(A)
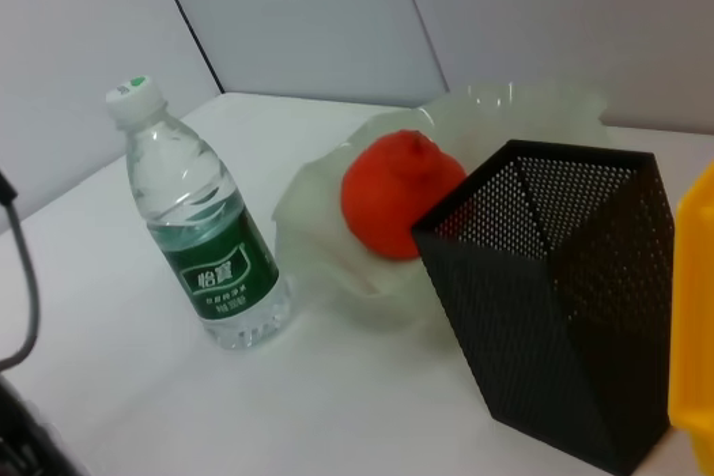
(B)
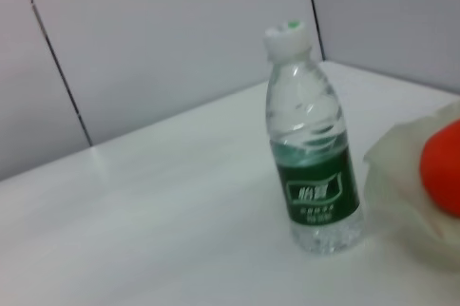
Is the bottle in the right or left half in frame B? right
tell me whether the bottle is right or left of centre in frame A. left
